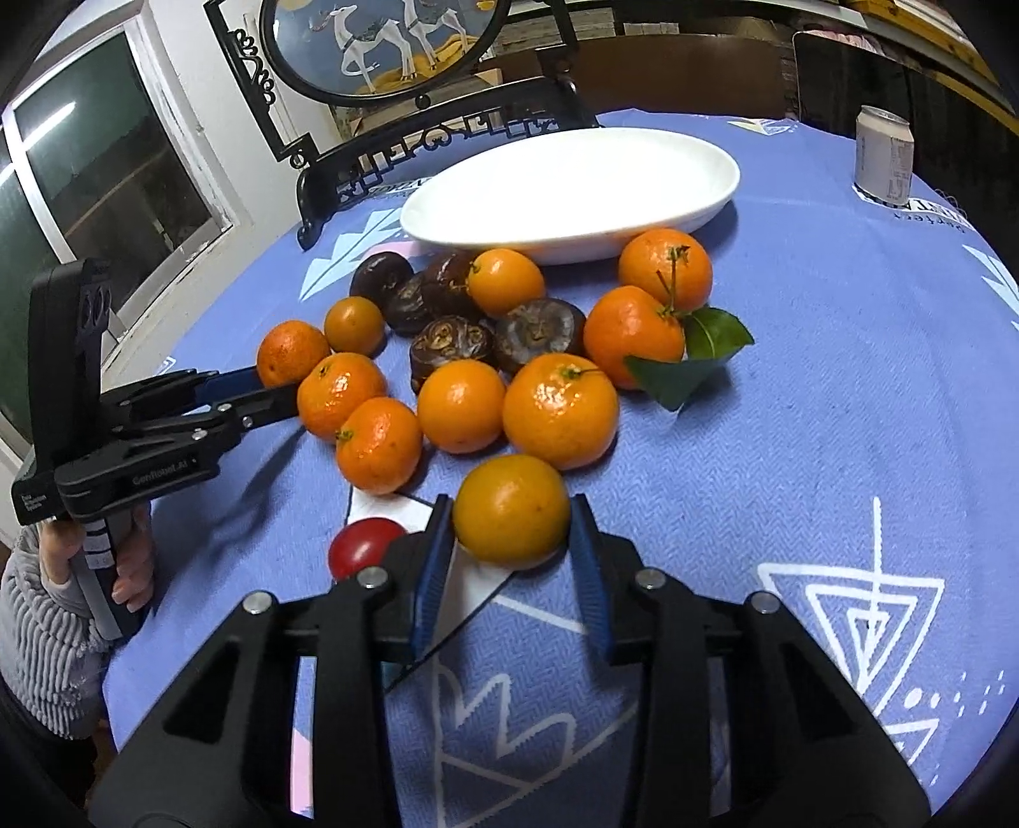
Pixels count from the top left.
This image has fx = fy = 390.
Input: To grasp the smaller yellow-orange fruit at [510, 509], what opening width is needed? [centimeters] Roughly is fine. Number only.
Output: 3
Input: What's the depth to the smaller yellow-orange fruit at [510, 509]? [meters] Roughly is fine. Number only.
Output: 0.10
